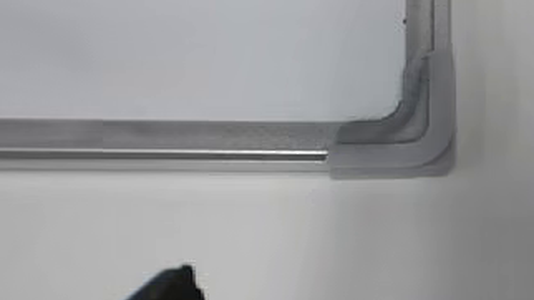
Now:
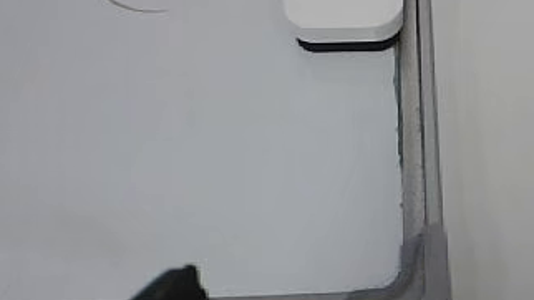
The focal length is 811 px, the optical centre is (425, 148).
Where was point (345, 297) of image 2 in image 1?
[339, 127]
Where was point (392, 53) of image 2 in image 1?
out of view
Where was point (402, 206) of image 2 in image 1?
[405, 23]
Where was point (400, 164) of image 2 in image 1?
out of view
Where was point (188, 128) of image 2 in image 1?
out of view
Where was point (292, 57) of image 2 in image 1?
out of view
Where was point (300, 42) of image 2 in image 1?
out of view
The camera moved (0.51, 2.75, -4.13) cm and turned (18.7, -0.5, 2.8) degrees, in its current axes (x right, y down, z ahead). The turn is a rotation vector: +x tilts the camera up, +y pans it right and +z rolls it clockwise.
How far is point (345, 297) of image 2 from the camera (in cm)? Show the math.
Match in image 1: (339, 127)
Lens distortion: small
Corrected for the turn = (339, 127) rotated by (-18.7, 0.5, -2.8) degrees = (348, 403)
Shift in y = 403 - 297 = 106 px
Pixels from centre = 403 - 148 = 255 px
Depth = (focal length · move down - pixels from centre · move ahead) / shift = (811 · 2.75 - 255 · (-4.13)) / 106 = (2230.25 - (-1053.15)) / 106 = 3283.4 / 106 = 31.0 cm
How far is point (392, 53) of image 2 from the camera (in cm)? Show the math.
Match in image 1: out of view, so can't triangulate
Estimated depth ≈ 38.5 cm
